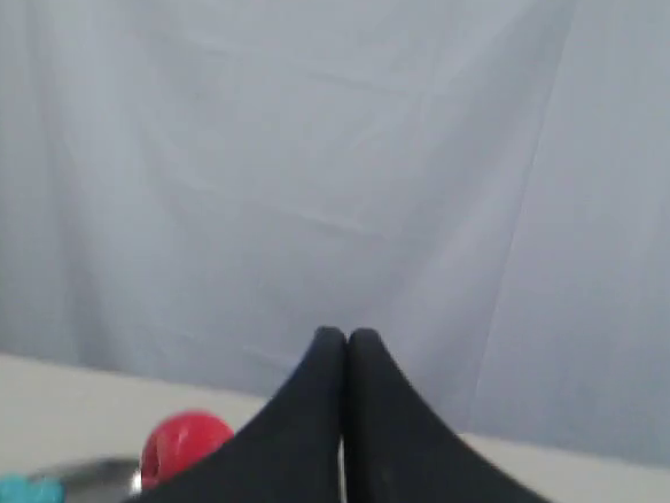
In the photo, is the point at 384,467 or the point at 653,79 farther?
the point at 653,79

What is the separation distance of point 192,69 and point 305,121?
0.22m

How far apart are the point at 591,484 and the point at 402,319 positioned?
469 mm

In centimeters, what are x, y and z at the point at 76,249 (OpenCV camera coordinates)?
(-47.7, -0.4, 104.9)

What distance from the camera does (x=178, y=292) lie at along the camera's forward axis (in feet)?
3.54

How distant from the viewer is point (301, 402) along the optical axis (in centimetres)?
8.6

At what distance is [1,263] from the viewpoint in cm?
109.1

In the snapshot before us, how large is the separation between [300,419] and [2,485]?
1.642ft

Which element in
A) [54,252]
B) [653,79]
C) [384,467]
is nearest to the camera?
[384,467]

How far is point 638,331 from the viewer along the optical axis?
972 millimetres

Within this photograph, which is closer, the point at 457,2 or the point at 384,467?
the point at 384,467

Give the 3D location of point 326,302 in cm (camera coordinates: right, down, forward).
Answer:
(-1.6, 9.5, 105.9)

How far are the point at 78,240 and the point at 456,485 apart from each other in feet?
3.58

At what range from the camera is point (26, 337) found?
110.9cm

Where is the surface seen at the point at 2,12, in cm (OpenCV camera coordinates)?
(-55.5, -40.0, 93.7)

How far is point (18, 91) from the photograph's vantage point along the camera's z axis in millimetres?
976

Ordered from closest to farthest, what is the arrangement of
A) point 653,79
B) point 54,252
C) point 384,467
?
1. point 384,467
2. point 653,79
3. point 54,252

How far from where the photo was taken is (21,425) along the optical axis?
0.60 metres

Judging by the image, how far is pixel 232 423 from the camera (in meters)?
0.65

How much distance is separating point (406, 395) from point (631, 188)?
97.0 cm

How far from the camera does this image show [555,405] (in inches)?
40.29

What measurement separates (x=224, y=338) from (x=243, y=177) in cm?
31.2
